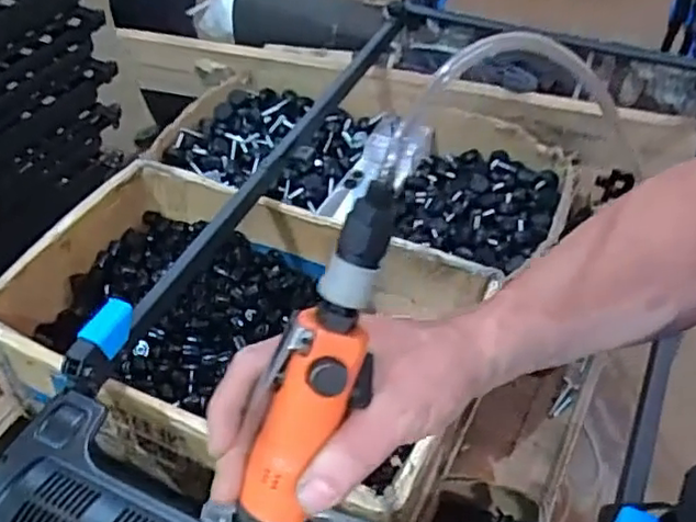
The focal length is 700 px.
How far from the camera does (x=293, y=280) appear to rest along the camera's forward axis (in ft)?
3.132

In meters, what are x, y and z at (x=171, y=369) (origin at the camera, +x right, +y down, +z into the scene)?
(-0.224, 0.137, 0.856)

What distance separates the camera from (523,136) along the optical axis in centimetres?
112.0

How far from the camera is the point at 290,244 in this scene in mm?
961

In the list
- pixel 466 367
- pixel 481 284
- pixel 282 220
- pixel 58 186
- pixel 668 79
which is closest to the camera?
pixel 466 367

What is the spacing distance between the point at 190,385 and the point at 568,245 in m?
0.559

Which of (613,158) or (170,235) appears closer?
(170,235)

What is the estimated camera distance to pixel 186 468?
708 mm

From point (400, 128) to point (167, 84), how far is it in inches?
20.41

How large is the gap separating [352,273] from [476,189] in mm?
798

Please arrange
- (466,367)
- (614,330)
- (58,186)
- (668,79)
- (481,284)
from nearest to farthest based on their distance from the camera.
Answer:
(466,367) → (614,330) → (481,284) → (668,79) → (58,186)

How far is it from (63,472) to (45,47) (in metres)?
1.719

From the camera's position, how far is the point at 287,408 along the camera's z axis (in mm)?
339

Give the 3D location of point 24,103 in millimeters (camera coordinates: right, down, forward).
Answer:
(-988, -476, 2084)

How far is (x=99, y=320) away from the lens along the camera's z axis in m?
0.646

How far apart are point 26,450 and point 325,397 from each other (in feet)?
1.188

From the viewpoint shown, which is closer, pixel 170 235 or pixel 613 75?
pixel 170 235

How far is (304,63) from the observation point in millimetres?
1250

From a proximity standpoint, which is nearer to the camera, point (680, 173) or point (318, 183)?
point (680, 173)

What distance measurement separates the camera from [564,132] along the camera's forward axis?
1135 millimetres

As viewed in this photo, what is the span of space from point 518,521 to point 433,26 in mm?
808

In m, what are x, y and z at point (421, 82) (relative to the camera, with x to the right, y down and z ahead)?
(0.111, -0.282, 1.177)

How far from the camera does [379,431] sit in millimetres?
349
